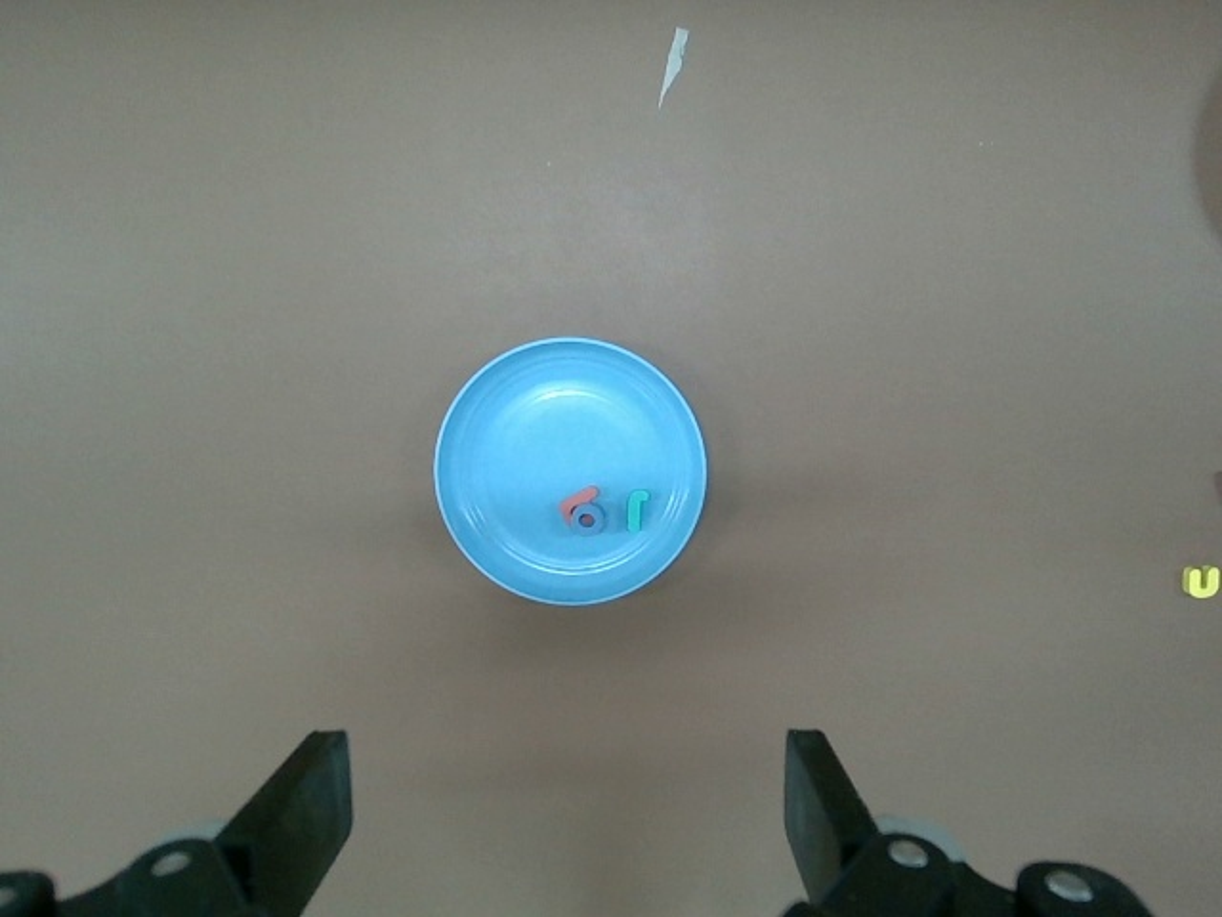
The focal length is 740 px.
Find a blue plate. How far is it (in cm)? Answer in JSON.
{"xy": [569, 472], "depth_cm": 55.3}
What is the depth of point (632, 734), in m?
0.59
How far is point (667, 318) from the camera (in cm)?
54.3
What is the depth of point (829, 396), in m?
0.55
